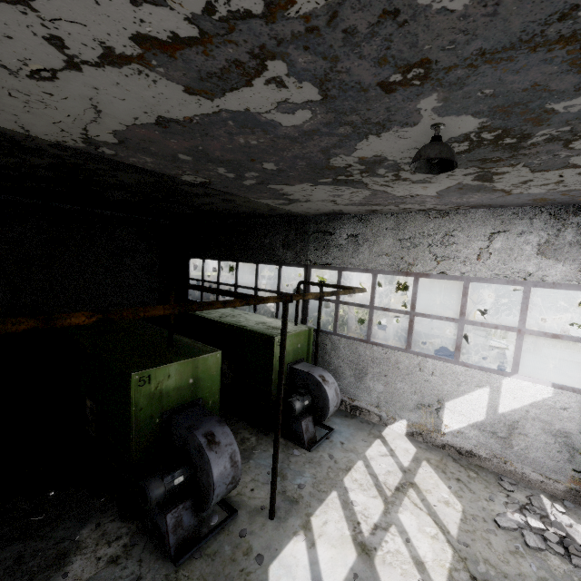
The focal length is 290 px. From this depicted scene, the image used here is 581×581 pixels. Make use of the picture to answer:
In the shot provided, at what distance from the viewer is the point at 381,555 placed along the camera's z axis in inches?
208

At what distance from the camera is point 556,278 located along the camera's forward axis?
22.5 feet

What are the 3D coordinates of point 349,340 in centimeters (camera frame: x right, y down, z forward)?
(208, 176, 1016)

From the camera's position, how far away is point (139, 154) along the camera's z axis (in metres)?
5.21

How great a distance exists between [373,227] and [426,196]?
2.72m

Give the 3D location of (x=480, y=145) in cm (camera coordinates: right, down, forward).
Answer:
(255, -194, 390)

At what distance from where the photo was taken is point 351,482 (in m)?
7.00

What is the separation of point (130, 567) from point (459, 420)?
8205mm

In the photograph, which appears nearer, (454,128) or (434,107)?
(434,107)

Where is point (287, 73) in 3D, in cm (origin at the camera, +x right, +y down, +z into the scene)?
(-3, -199, 267)

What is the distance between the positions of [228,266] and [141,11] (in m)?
26.2

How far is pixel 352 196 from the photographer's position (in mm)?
7301

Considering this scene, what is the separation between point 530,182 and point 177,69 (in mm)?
5963

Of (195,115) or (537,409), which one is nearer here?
(195,115)

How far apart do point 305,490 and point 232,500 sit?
1.64 m

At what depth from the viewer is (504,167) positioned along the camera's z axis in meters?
4.63

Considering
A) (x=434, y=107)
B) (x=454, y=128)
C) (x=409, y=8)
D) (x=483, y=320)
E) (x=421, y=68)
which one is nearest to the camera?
(x=409, y=8)

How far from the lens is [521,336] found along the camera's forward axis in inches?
288

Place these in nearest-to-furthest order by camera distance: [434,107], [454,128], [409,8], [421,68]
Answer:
[409,8]
[421,68]
[434,107]
[454,128]

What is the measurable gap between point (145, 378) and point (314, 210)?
6.92m

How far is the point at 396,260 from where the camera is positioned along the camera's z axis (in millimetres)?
9086

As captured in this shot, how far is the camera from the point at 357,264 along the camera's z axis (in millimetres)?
9883

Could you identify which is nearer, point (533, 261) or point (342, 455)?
point (533, 261)
